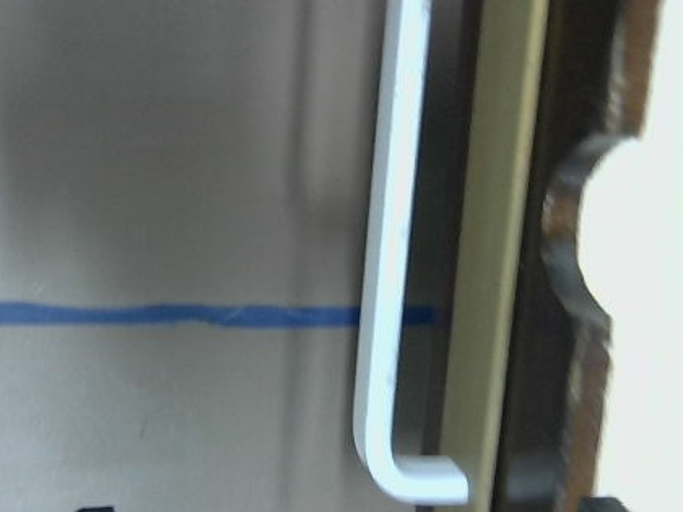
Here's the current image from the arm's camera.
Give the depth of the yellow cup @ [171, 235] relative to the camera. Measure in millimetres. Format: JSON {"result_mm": null}
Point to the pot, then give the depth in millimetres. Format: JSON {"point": null, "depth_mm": null}
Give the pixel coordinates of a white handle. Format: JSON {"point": [400, 181]}
